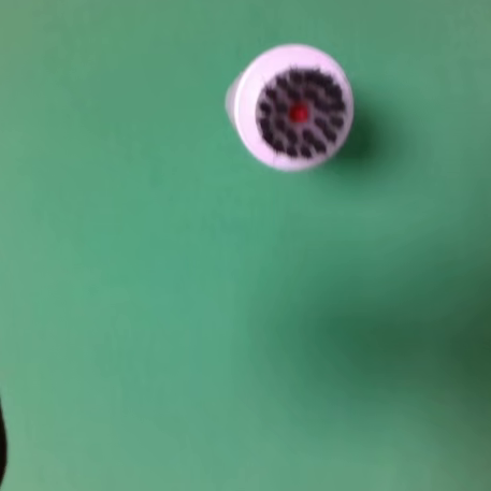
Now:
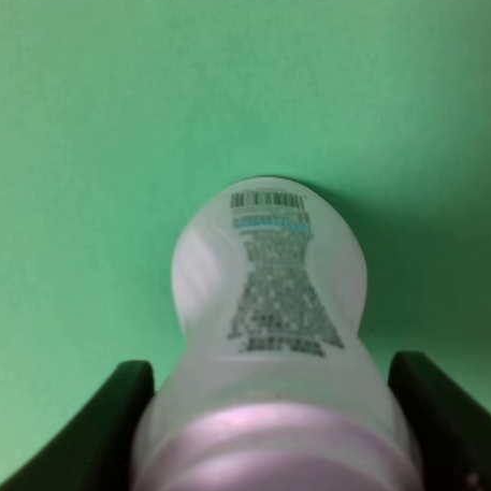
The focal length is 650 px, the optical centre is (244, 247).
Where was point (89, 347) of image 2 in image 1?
[154, 167]
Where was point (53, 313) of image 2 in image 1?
[137, 140]
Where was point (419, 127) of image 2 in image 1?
[366, 54]
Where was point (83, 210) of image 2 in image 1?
[168, 76]
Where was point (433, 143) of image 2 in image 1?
[373, 65]
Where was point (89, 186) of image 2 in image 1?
[175, 62]
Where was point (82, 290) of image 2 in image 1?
[157, 128]
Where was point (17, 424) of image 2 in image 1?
[99, 215]
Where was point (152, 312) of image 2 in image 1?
[197, 148]
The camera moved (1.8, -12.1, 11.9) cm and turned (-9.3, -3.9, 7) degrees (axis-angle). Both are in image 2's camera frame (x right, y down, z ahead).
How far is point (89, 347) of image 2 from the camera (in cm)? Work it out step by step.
Match in image 1: (154, 167)
Lens distortion: small
Corrected for the turn = (154, 167) rotated by (9.3, 3.9, -7) degrees = (181, 67)
Shift in y = 67 − 347 = -280 px
Pixels from centre = 67 − 247 = -180 px
Depth = (focal length × move down − pixels from centre × move ahead) ÷ shift = (650 × (-12.1) − (-180) × 11.9) ÷ (-280) = (-7865 − (-2142)) ÷ (-280) = -5723 ÷ (-280) = 20.4 cm
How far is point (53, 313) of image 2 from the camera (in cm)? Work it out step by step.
Match in image 1: (137, 140)
Lens distortion: small
Corrected for the turn = (137, 140) rotated by (9.3, 3.9, -7) degrees = (160, 41)
Shift in y = 41 − 313 = -272 px
Pixels from centre = 41 − 247 = -206 px
Depth = (focal length × move down − pixels from centre × move ahead) ÷ shift = (650 × (-12.1) − (-206) × 11.9) ÷ (-272) = (-7865 − (-2451.4)) ÷ (-272) = -5413.6 ÷ (-272) = 19.9 cm
